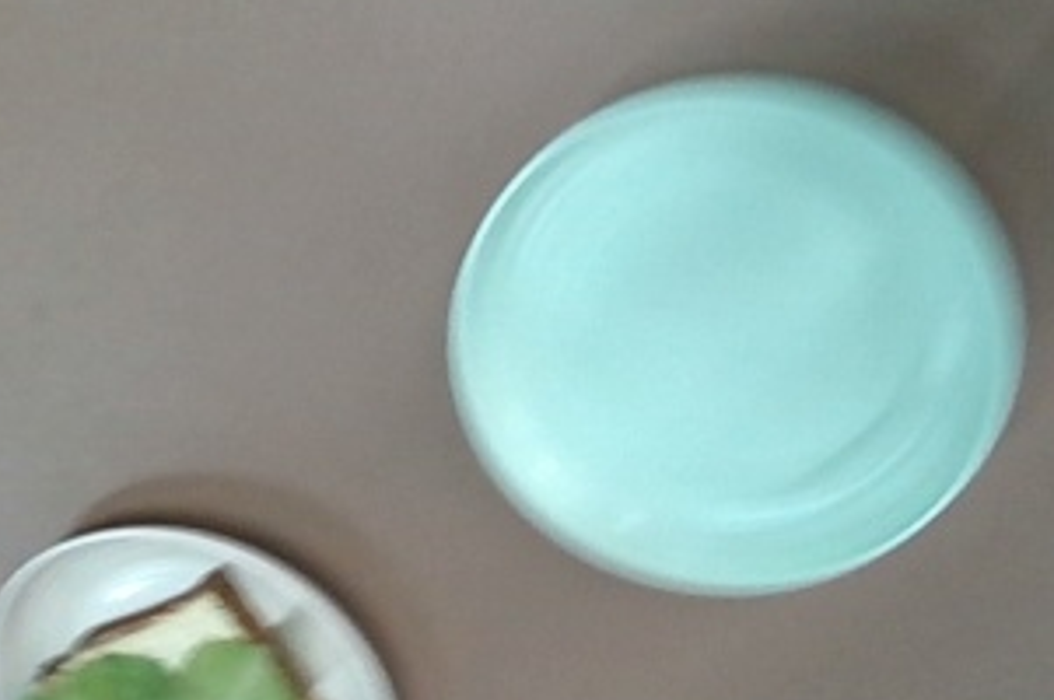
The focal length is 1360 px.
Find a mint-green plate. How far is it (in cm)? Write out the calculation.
Position in the image: (737, 330)
Opposite edges: (542, 530), (931, 141)
Size in pixels = √((931 - 542)² + (530 - 141)²) = 550 px
Real size ≈ 20.5 cm
Depth = focal length · real size / size in pixels = 1360 · 20.5 / 550 = 50.7 cm
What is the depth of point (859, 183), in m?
0.469
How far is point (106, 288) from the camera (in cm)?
56.5
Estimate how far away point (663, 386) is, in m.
0.521
